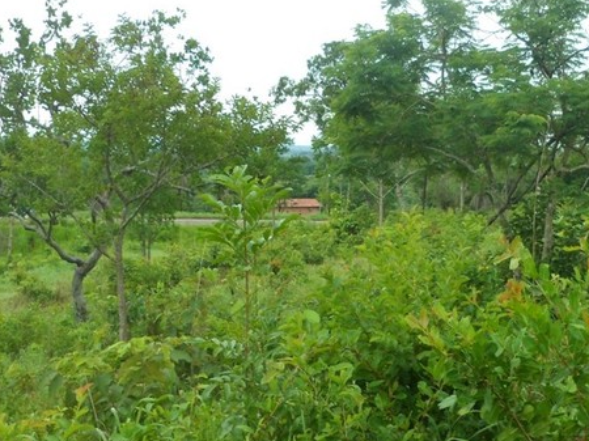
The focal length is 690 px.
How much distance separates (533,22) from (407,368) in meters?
7.76

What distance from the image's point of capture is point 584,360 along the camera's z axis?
1.66 meters

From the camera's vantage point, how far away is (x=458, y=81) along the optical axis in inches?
387

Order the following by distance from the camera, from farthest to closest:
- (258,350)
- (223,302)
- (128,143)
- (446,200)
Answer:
(446,200) > (128,143) > (223,302) > (258,350)

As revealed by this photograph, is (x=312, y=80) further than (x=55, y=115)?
Yes

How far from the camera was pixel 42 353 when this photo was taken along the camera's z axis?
26.2 feet

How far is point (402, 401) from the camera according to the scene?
2.13 metres

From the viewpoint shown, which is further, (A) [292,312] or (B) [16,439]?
(A) [292,312]

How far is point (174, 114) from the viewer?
23.6 ft

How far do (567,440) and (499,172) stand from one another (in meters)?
9.24

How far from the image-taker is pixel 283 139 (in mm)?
8023

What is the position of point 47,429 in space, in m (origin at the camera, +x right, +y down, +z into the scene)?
(-1.04, 0.88, 3.01)

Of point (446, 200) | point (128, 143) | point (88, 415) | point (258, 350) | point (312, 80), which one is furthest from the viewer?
point (446, 200)

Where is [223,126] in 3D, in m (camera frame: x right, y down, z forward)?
(-0.76, -1.01, 7.39)

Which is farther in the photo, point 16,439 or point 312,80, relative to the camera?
point 312,80

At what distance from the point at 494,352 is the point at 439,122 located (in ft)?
26.6

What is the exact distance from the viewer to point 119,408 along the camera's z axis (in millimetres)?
3029

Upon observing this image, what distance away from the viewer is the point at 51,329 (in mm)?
9393

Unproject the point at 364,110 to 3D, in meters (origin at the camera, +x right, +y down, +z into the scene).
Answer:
(1.03, -1.62, 10.08)

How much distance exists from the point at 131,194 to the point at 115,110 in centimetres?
126

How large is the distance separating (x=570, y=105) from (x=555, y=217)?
4.37 feet

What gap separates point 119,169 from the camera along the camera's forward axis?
7551 millimetres

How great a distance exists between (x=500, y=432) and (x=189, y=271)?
9.26 meters
